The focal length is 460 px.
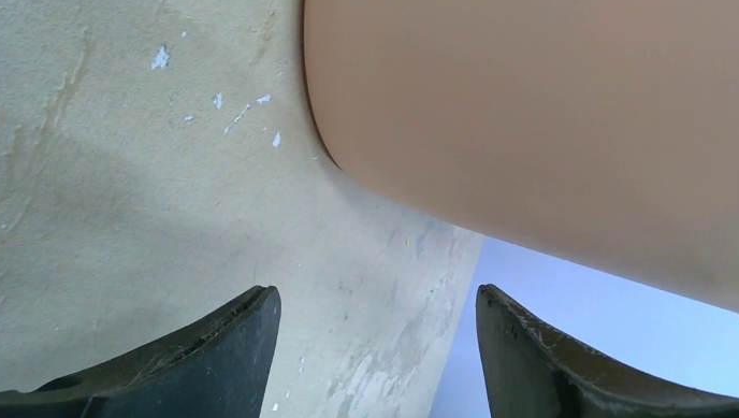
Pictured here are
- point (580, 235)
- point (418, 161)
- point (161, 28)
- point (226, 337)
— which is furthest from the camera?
point (418, 161)

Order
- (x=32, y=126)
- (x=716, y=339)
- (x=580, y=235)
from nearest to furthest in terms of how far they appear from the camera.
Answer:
(x=32, y=126), (x=580, y=235), (x=716, y=339)

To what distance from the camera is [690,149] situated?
0.475ft

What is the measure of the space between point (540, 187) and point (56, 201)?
165mm

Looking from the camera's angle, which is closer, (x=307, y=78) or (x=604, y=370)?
(x=604, y=370)

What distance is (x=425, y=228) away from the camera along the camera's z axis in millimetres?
468

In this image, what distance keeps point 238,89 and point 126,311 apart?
9.4 cm

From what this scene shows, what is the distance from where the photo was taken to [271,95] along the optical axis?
209 mm

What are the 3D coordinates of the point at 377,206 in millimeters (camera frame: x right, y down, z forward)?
(7, -1, 345)

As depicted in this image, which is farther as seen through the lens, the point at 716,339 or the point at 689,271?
the point at 716,339

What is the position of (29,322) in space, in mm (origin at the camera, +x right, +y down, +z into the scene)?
(-99, 33, 139)

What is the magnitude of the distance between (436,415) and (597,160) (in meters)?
0.721

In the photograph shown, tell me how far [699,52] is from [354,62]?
0.412 ft

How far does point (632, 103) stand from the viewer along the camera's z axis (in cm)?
14.8

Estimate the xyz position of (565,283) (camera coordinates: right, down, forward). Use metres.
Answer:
(0.334, 0.126, 0.762)

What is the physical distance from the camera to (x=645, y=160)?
0.506 ft

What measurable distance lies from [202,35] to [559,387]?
15.9 centimetres

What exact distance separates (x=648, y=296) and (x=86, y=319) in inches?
30.97

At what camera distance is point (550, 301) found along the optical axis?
2.505 ft

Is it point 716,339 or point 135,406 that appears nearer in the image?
point 135,406

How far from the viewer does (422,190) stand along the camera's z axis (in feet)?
0.746

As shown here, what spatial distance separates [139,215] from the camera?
163mm

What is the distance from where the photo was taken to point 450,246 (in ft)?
1.918
